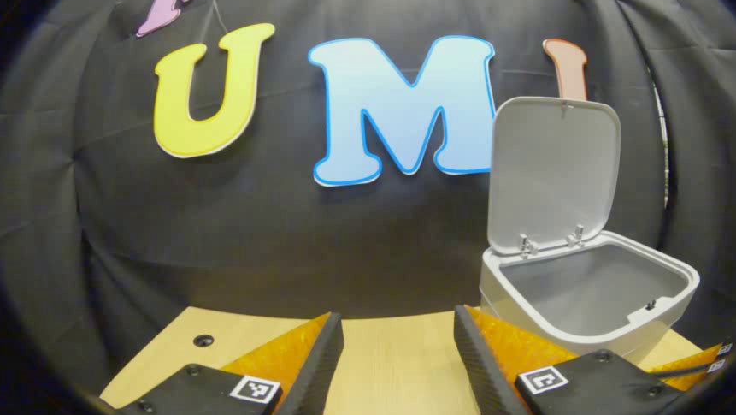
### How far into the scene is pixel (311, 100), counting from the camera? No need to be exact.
52 cm

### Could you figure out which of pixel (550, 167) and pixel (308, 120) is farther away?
Pixel (308, 120)

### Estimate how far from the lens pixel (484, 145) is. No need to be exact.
53 cm

